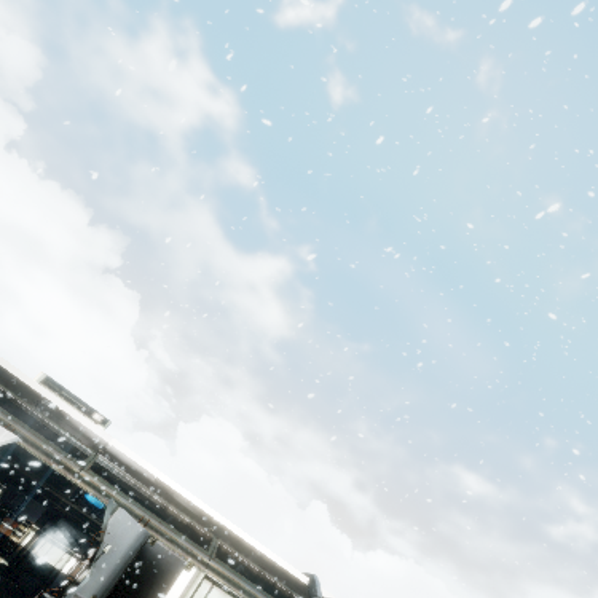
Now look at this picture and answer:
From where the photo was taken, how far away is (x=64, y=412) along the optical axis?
47.2 feet

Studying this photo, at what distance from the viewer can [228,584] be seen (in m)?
11.8

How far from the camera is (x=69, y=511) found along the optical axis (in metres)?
17.3

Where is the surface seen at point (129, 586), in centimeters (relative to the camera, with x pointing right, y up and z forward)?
(-347, -608, 1091)

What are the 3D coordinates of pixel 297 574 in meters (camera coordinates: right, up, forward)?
(0.04, -8.41, 15.14)

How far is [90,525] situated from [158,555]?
7.35m

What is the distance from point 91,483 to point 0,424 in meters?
2.24

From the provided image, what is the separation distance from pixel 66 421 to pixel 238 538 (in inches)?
224

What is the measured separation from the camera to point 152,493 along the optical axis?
12741mm

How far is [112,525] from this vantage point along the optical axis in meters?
10.6

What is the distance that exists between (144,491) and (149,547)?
6.71 ft

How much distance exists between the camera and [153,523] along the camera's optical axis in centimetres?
1192

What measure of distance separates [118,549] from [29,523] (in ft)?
30.0

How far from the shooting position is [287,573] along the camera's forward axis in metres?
14.8

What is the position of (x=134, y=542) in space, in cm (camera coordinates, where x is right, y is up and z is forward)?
(-339, -523, 1104)

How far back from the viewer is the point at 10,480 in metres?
18.8

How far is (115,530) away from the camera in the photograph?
10.6 metres
